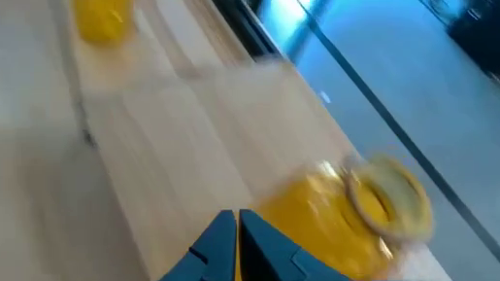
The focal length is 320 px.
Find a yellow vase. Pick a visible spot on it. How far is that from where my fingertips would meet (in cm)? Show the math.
Where the fingertips would meet: pixel (237, 223), depth ≈ 10.9 cm
Yellow vase: pixel (102, 10), depth ≈ 29.9 cm
Ahead = object depth - fingertip depth = 29.9 - 10.9 = 19.0 cm
Right of the fingertips ≈ -11.1 cm
Down from the fingertips ≈ -17.1 cm
Total distance = √(ahead² + right² + down²) = √(19.0² + (-11.1)² + (-17.1)²) = 27.9 cm
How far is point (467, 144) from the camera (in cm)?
170.7
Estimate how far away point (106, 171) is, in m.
0.210
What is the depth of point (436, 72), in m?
1.967
